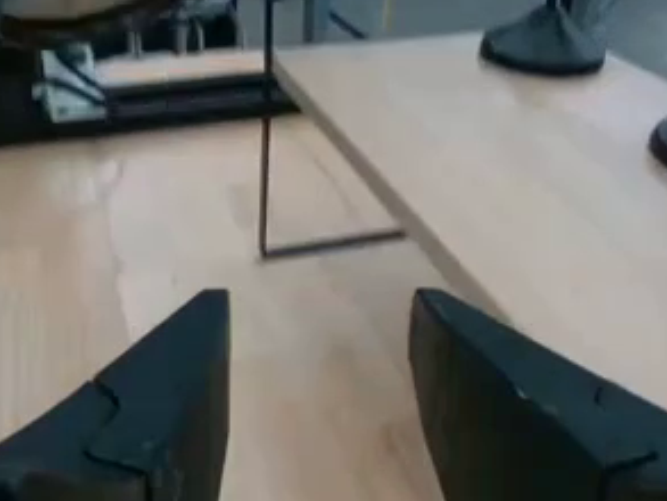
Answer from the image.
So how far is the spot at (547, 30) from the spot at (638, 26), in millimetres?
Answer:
Best guess: 3605 millimetres.
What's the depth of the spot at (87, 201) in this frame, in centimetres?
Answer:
I'd estimate 55.5 centimetres.
